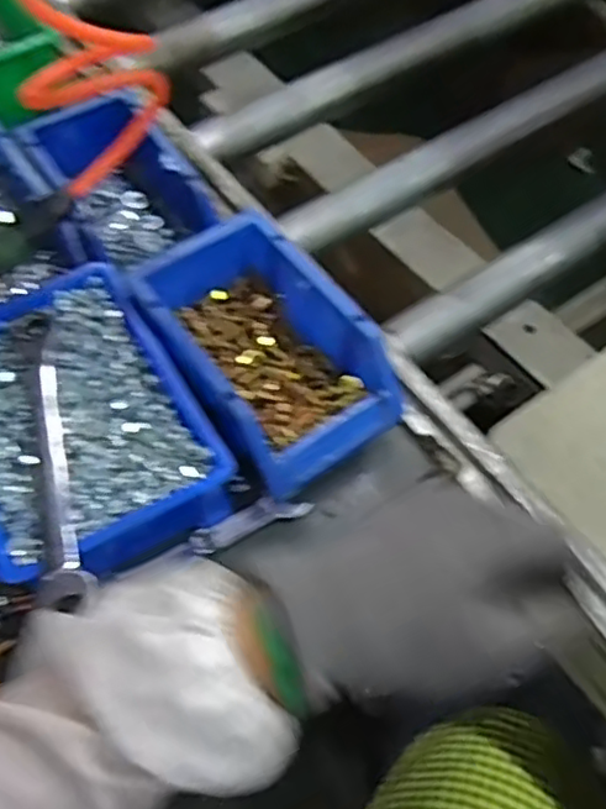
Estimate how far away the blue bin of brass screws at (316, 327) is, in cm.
53.4
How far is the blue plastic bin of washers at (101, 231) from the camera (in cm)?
60.0
